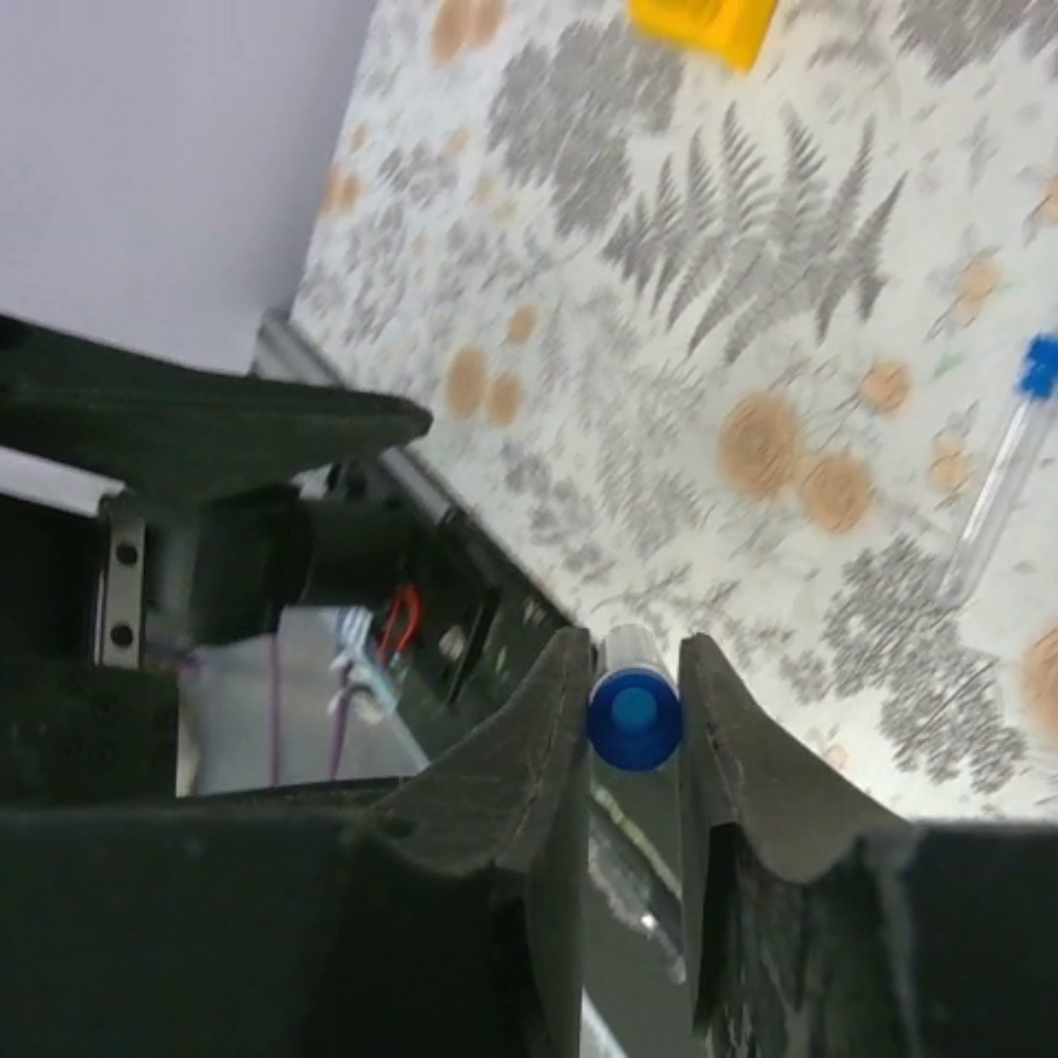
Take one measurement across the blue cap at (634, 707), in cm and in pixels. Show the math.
True size ≈ 1.3 cm
Edges: (634, 668), (634, 770)
Apparent size = 770 - 668 = 102 px
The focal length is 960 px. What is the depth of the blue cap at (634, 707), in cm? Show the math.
Depth = focal length * true size / apparent size = 960 * 1.3 / 102 = 12.2 cm
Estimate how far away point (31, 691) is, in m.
0.194
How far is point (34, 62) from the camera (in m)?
0.579
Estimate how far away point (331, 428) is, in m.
0.198
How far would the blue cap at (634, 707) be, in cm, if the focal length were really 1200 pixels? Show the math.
Depth = focal length * true size / apparent size = 1200 * 1.3 / 102 = 15.3 cm
